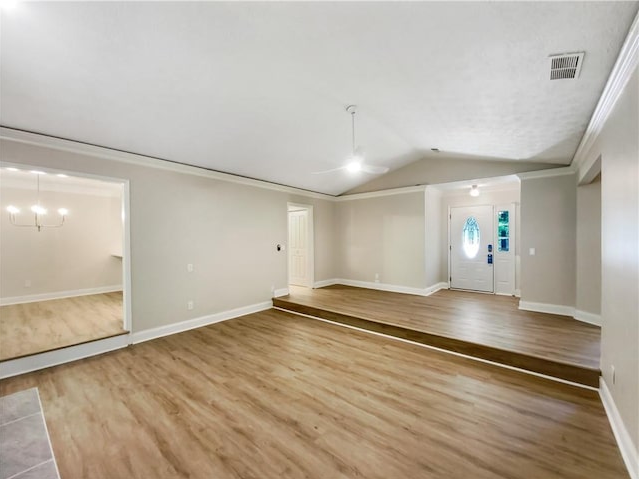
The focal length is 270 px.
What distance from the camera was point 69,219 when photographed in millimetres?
6442

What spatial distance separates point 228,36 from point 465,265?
672 centimetres

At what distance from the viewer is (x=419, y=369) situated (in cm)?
308

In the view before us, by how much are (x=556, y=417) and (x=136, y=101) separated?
16.3ft

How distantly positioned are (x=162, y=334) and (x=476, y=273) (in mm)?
6744

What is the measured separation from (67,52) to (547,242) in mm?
6660

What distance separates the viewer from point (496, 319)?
14.1 ft

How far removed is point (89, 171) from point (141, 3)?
2.62 metres

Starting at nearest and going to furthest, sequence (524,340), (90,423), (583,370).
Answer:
(90,423), (583,370), (524,340)

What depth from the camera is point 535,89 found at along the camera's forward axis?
2.45 meters

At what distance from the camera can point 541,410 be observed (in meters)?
2.34

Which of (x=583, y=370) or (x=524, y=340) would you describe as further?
(x=524, y=340)

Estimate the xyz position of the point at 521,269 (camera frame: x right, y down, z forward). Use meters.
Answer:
(3.67, 0.55, 4.86)

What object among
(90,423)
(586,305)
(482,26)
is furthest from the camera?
(586,305)

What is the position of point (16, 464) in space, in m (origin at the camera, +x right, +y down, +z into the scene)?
(-2.08, 1.55, 1.82)

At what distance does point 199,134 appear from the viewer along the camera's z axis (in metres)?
3.64

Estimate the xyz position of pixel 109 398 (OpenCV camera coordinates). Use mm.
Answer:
(-2038, 1545, 2580)

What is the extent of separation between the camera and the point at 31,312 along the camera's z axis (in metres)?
5.03

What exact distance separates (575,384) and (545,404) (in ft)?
2.15

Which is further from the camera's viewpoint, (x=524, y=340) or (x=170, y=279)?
(x=170, y=279)

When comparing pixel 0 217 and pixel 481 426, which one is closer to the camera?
pixel 481 426

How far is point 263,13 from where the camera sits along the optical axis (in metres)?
1.91

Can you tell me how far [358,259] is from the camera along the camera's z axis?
7.08 meters
